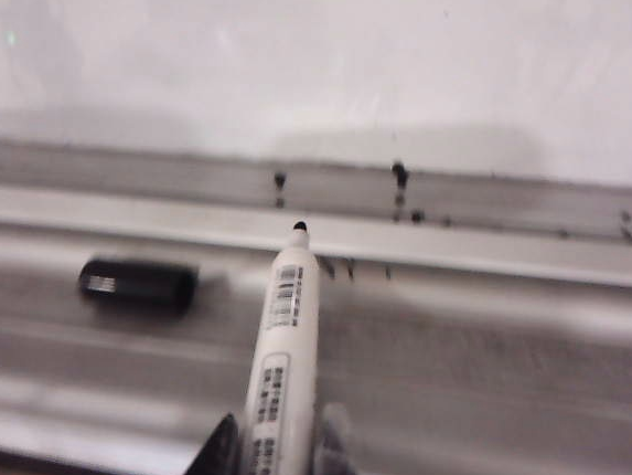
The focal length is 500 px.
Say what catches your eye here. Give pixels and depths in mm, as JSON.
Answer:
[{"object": "whiteboard tray", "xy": [486, 342], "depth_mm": 147}, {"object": "marker", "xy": [286, 342], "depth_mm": 112}]

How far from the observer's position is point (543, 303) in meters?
0.155

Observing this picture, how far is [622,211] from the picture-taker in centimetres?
14.3

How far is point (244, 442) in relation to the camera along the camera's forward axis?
95 millimetres

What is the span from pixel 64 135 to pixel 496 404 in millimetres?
158

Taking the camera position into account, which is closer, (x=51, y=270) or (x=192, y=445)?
(x=192, y=445)

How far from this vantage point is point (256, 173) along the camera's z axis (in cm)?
16.3

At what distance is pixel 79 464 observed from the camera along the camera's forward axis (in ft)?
0.412

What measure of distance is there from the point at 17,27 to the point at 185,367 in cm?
11.1

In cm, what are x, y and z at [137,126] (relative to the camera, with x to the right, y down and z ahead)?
(-5.7, -3.6, 16.2)

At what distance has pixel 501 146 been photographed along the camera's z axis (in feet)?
0.465

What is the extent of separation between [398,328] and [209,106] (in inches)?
3.48

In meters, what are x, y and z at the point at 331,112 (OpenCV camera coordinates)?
(0.004, -0.036, 0.145)

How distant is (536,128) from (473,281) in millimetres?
50

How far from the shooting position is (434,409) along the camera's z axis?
0.131m

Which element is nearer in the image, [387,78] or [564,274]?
[387,78]

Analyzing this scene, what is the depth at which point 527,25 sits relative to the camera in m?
0.121

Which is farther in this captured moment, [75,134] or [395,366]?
[75,134]
